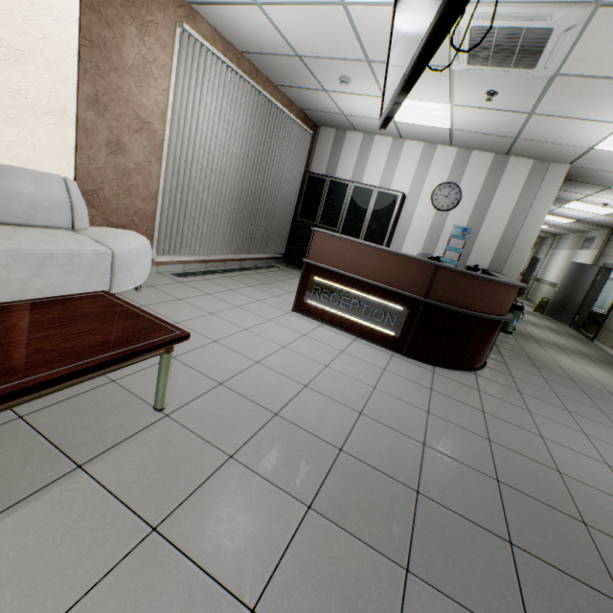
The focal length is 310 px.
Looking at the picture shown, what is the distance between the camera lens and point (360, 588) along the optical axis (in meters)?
1.26

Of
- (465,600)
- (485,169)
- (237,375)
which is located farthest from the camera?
(485,169)

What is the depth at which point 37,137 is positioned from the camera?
9.29 feet

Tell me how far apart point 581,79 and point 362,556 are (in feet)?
14.9

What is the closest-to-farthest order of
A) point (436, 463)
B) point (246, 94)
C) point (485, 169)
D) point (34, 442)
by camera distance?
point (34, 442), point (436, 463), point (246, 94), point (485, 169)

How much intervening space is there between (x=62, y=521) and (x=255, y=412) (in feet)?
3.62

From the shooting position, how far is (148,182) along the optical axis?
395 cm

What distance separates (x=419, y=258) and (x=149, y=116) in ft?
11.8

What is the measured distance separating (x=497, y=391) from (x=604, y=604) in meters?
2.28

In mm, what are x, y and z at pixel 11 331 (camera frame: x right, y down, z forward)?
(-1347, 116, 1401)

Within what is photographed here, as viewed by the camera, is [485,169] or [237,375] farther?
[485,169]

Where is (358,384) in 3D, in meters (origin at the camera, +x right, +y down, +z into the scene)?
(0.49, 0.73, 2.87)

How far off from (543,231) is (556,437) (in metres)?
15.4

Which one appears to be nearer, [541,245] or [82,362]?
[82,362]

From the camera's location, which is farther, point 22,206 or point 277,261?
point 277,261

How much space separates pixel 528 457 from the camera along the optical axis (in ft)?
8.04

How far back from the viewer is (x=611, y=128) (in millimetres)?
3852

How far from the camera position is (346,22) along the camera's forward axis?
3172 millimetres

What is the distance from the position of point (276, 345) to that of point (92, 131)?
9.59ft

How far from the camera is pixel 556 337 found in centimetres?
775

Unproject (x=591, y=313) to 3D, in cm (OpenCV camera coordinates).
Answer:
(926, 23, 996)

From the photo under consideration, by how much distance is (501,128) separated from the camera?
4695mm

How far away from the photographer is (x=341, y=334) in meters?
4.01
